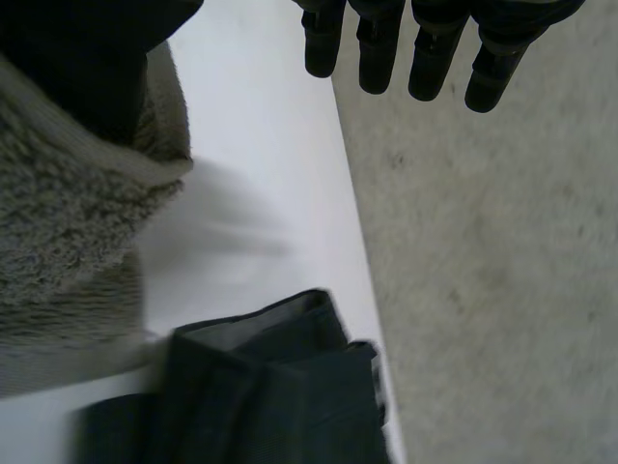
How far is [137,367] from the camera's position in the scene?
0.178 meters

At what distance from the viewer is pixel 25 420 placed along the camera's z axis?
134 mm

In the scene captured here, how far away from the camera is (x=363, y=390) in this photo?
0.790ft

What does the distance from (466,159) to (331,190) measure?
0.188 metres

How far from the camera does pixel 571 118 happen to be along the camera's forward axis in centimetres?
45.4

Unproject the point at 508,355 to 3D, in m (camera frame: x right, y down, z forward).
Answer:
(0.249, 0.155, 0.463)

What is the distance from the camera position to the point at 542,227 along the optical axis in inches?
18.04

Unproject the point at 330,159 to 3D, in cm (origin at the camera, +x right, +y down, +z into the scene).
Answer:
(3.3, -9.2, 50.5)

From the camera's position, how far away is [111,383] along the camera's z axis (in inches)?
6.50

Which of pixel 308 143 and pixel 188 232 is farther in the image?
pixel 308 143

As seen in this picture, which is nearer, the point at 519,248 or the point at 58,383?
the point at 58,383

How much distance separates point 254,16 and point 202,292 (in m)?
0.297

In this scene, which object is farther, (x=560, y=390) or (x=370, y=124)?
(x=370, y=124)

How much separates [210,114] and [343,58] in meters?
0.395

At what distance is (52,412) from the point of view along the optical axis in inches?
5.60

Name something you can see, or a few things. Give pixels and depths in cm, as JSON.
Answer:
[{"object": "dark garment", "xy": [262, 396], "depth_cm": 11.3}]

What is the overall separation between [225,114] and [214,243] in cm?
10.8

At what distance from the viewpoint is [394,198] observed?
0.545 meters
